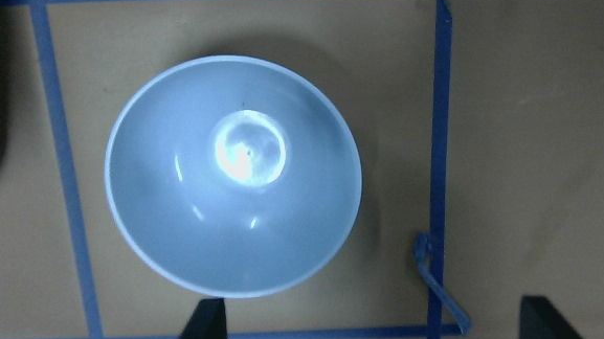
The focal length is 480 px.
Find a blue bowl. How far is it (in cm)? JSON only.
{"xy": [233, 162], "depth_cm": 30.9}
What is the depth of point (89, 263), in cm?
32.8
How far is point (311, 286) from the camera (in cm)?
33.7
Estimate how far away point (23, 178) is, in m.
0.310
